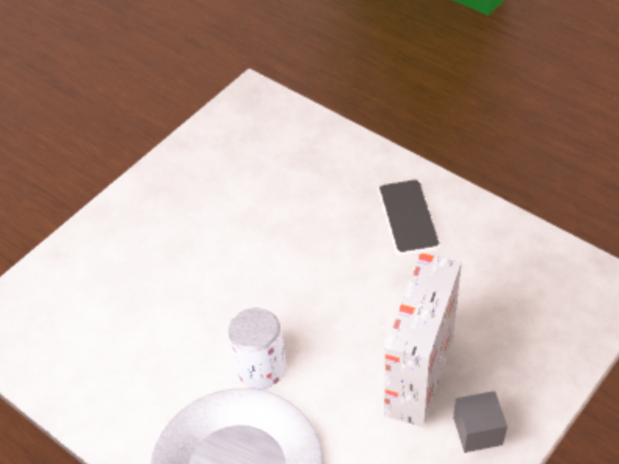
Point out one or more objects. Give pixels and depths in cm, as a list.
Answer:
- phone [408, 217]: 155.4 cm
- can [257, 347]: 129.0 cm
- block [480, 422]: 125.5 cm

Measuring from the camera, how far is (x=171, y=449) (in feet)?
4.29

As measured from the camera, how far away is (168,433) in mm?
1317

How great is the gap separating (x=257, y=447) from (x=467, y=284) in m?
0.42

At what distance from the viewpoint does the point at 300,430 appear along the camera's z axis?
51.58 inches

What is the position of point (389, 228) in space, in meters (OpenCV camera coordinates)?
(0.130, -0.006, 1.543)

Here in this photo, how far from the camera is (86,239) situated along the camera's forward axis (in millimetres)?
1576

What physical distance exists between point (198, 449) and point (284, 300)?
27.9cm

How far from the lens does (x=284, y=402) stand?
1335 millimetres

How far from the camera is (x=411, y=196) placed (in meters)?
1.58

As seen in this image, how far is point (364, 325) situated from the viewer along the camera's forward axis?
4.704 ft

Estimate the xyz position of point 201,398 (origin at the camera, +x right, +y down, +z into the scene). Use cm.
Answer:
(-15.5, 23.9, 134.6)

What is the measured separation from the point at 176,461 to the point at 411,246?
50.4 centimetres

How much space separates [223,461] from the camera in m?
1.30
